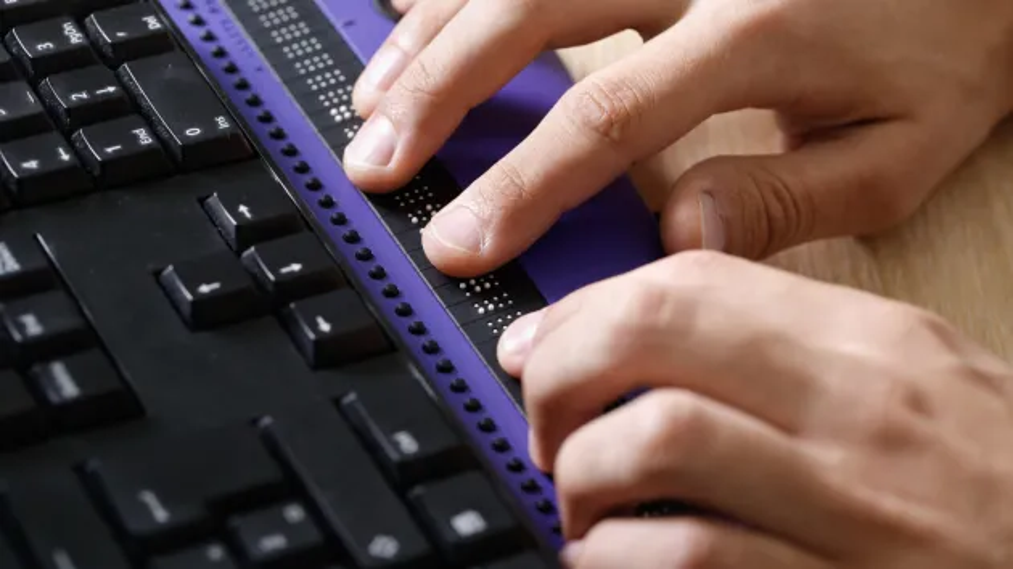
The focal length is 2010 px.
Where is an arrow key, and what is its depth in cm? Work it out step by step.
Pixel: (211, 291)
Edges: (159, 278), (264, 306)
Size in pixels = √((264 - 159)² + (306 - 278)²) = 109 px
True size ≈ 1.8 cm
Distance from the camera = focal length · true size / size in pixels = 2010 · 1.8 / 109 = 33.2 cm
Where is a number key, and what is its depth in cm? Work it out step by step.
Pixel: (84, 97)
Edges: (41, 95), (129, 100)
Size in pixels = √((129 - 41)² + (100 - 95)²) = 88 px
True size ≈ 1.6 cm
Distance from the camera = focal length · true size / size in pixels = 2010 · 1.6 / 88 = 36.5 cm
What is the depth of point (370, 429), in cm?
32.2
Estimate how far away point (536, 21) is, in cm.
41.6
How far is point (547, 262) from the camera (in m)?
0.373
